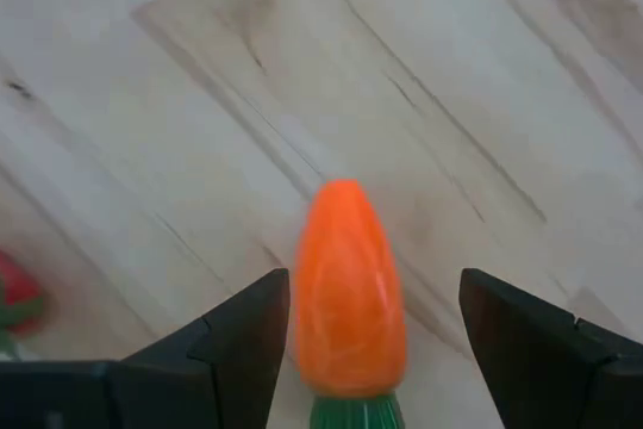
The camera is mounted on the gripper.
<question>In a horizontally flipped, selfie-style version of this photo, is the small strawberry at 0,302 on the right or left? Return JSON.</question>
<answer>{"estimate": "right"}</answer>
<question>Say the small strawberry at 0,302 is blown rightward. Does it drift toward the middle or the edge of the image? Return JSON.</question>
<answer>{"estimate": "the middle"}</answer>
